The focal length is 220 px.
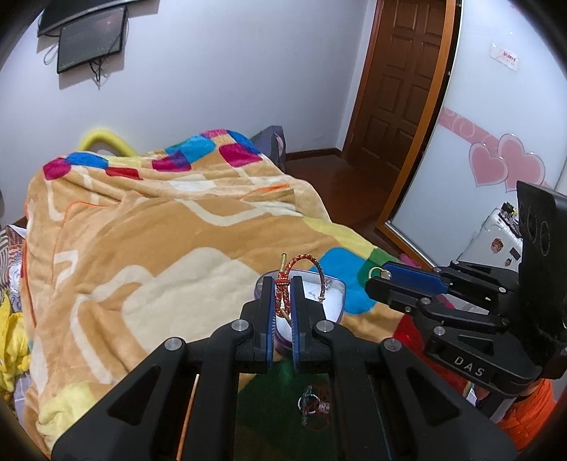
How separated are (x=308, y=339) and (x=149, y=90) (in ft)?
4.491

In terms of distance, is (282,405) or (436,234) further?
(436,234)

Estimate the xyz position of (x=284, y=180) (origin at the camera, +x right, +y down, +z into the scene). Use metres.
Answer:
(0.003, -0.129, 0.578)

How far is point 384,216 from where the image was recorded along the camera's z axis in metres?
1.212

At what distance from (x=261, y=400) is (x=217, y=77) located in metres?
1.463

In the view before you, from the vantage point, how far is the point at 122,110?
0.830 m

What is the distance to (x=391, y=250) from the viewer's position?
1185 millimetres

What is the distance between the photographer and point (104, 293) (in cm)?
19.5

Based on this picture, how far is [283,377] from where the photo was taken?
0.570ft

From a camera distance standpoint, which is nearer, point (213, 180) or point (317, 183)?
point (213, 180)

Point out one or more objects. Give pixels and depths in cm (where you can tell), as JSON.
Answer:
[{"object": "ring", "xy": [375, 272]}, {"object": "wooden door", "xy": [397, 88], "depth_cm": 133.8}, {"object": "red-and-gold braided bracelet", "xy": [301, 269]}, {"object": "small keyring charm", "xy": [313, 405]}, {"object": "purple heart-shaped box", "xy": [332, 301], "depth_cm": 22.0}, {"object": "colourful blanket", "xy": [142, 248], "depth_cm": 24.4}]

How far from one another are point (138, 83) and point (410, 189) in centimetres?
163.0

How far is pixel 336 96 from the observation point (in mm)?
1682

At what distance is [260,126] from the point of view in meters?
1.490

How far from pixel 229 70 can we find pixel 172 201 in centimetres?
121.0

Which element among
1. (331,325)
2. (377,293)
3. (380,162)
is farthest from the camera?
(380,162)

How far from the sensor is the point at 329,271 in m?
0.286

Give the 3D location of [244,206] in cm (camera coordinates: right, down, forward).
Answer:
(-6.8, -3.8, 37.3)
